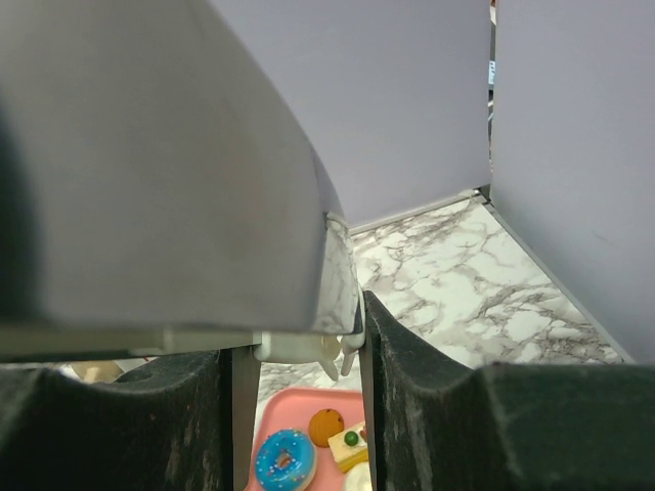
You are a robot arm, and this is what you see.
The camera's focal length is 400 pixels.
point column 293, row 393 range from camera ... 51 centimetres.
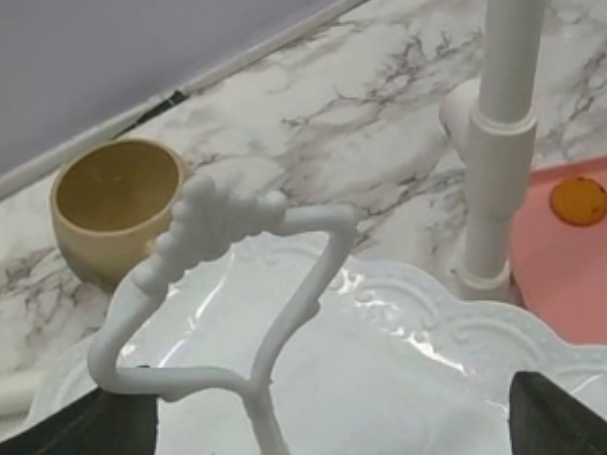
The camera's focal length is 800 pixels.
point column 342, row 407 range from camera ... 21 centimetres.
